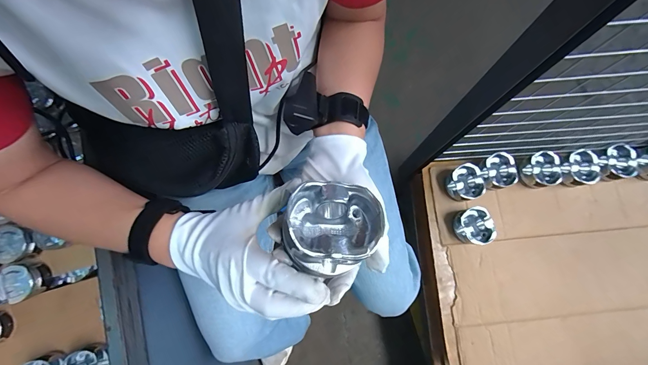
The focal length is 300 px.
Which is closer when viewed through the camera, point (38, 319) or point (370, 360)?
point (38, 319)

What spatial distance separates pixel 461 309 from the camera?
0.720 meters

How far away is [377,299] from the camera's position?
1.682 ft

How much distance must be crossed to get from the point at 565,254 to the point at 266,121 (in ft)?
2.678

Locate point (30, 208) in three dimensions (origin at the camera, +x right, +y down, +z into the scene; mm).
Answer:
(-294, 26, 307)

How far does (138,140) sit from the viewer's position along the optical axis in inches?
12.45

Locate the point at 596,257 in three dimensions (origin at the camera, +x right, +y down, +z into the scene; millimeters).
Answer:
(688, 189, 763)

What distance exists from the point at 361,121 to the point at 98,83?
238mm

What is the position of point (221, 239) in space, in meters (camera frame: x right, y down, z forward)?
(-0.095, 0.052, 0.281)

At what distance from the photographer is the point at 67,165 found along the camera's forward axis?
1.090ft

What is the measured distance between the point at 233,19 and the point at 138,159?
0.195 metres

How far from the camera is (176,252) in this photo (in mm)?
301

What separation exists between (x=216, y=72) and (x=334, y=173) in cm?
14.4

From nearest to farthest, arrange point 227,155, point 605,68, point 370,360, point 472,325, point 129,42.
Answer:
point 129,42
point 227,155
point 605,68
point 472,325
point 370,360

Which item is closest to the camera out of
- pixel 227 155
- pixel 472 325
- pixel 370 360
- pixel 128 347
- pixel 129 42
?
pixel 129 42

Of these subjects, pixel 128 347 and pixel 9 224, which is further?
pixel 9 224

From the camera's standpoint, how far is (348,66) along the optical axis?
0.353m

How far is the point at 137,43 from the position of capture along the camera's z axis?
0.222 m

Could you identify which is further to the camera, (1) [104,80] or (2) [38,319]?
(2) [38,319]

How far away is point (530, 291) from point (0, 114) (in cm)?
95.2

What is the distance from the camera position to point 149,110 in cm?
25.7

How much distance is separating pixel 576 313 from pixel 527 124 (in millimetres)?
490

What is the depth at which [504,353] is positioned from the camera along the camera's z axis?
0.694m
